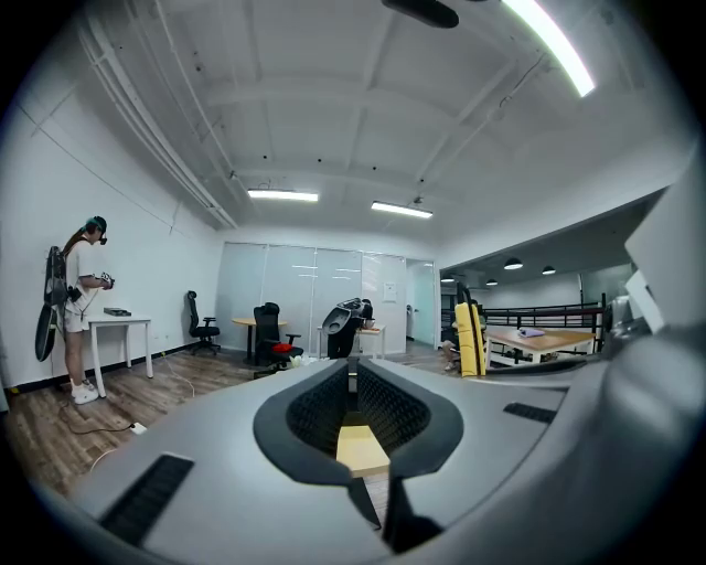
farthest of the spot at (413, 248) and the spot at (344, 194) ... the spot at (413, 248)
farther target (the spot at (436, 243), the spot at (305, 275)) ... the spot at (436, 243)
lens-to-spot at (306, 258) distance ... 12.0 ft
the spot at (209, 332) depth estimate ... 8.4 ft
